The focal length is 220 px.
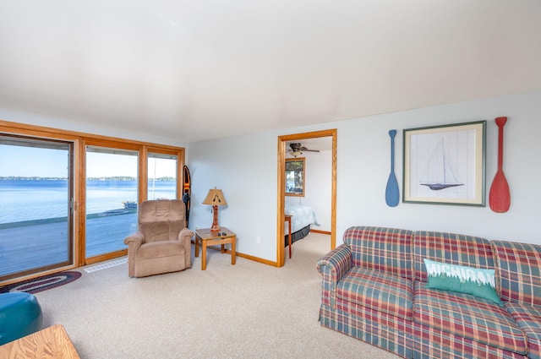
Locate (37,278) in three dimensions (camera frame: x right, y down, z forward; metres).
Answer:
(-3.31, 1.41, 3.18)

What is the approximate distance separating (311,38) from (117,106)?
251 cm

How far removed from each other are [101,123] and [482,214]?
521 cm

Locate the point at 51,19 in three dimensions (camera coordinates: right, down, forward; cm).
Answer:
(-122, -89, 125)

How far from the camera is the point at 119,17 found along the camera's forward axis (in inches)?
48.0

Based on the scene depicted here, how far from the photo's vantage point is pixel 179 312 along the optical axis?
7.86 ft

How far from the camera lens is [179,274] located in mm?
3357

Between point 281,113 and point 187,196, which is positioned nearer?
point 281,113

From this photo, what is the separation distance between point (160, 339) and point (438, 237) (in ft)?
9.30

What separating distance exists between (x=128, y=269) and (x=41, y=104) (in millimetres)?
2372

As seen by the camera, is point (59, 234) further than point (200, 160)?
No

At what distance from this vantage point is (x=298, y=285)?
10.1 ft

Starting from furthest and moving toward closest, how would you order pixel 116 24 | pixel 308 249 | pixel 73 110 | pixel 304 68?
pixel 308 249 > pixel 73 110 > pixel 304 68 > pixel 116 24

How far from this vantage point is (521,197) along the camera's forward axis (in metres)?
2.16

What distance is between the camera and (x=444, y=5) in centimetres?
112

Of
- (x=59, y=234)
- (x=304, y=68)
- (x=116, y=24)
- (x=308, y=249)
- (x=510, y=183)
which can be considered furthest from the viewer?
(x=308, y=249)

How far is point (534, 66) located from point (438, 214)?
4.96 ft

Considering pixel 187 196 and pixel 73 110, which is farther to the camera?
pixel 187 196

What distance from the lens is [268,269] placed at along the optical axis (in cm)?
366

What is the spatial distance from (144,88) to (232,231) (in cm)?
296

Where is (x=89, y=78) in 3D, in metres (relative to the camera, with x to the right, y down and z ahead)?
(-1.60, -0.89, 1.98)

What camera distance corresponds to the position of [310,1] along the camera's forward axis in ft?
3.62

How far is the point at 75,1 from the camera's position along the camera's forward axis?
1115mm
